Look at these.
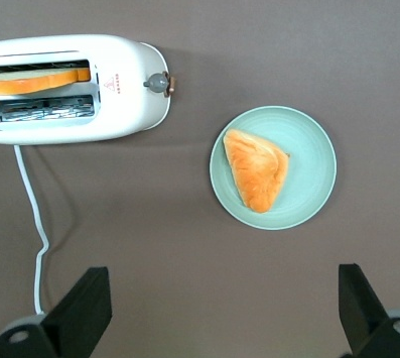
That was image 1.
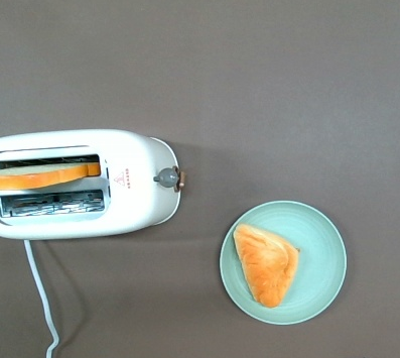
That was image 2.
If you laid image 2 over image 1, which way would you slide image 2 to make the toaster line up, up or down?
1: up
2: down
1: up
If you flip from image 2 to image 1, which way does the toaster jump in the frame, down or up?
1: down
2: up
2: up
